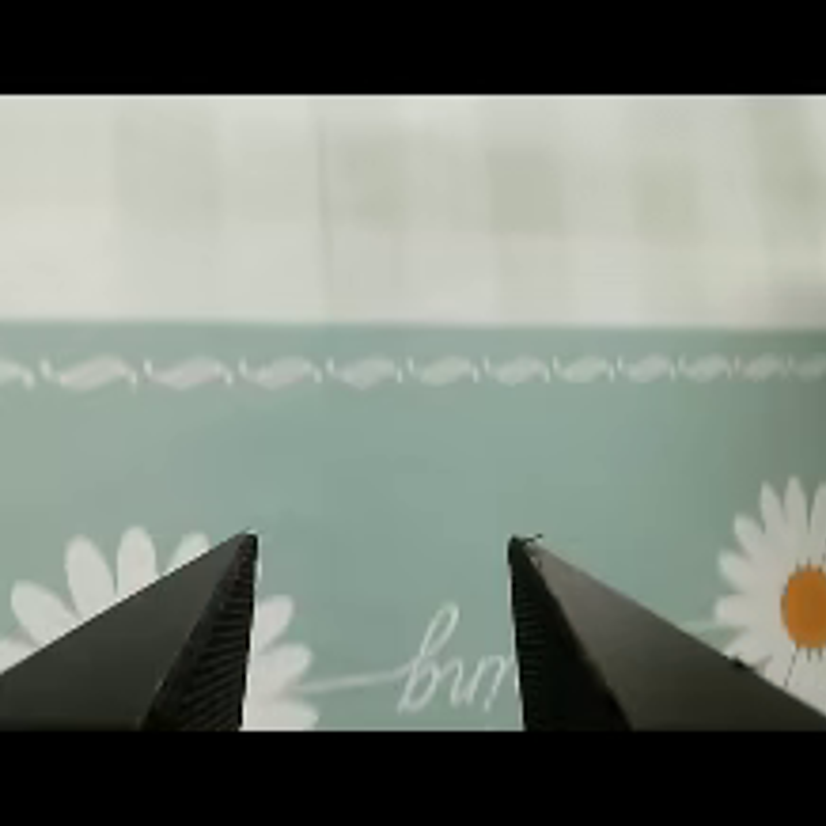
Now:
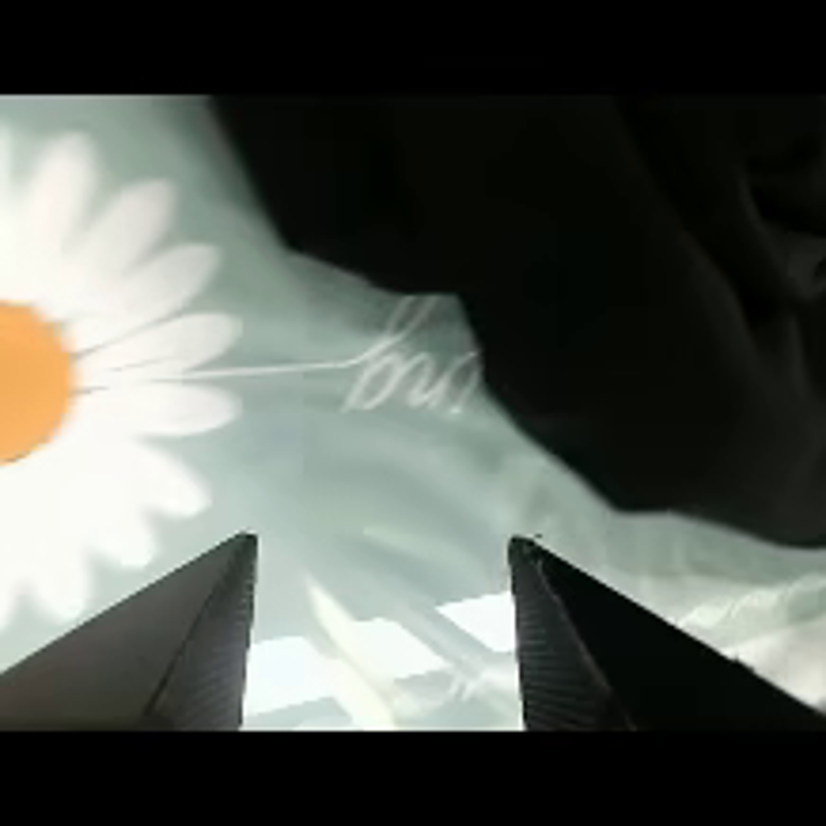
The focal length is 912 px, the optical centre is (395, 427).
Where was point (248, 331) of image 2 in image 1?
[320, 657]
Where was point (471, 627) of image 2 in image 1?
out of view
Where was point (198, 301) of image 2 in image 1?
[284, 638]
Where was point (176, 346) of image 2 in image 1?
[269, 672]
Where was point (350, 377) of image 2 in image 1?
[399, 684]
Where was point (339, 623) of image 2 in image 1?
out of view
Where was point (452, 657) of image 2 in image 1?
out of view
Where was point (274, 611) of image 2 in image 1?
out of view
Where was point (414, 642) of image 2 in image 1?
out of view
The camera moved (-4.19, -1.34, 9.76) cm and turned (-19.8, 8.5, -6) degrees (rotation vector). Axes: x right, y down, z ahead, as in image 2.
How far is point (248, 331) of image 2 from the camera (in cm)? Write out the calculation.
Same point in image 1: (320, 657)
Lens distortion: small
Corrected for the turn = (320, 657) rotated by (19.8, -8.5, 6) degrees = (176, 322)
Parallax in x = 176 - 248 = -72 px
Pixels from centre = 176 - 395 = -219 px
Depth = (focal length * move right - pixels from centre * move ahead) / parallax = (912 * (-4.19) - (-219) * 9.76) / (-72) = (-3821.28 - (-2137.44)) / (-72) = -1683.84 / (-72) = 23.4 cm
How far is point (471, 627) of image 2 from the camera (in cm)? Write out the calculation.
Same point in image 1: out of view, so can't triangulate
Depth ~ 30.2 cm
